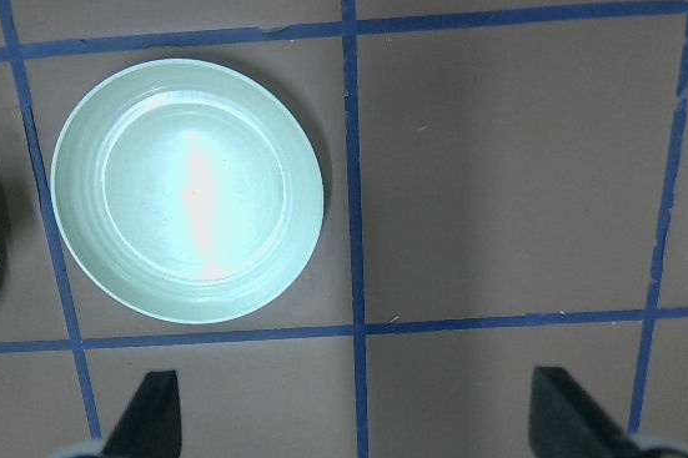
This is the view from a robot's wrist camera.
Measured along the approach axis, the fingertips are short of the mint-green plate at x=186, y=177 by 29 cm.
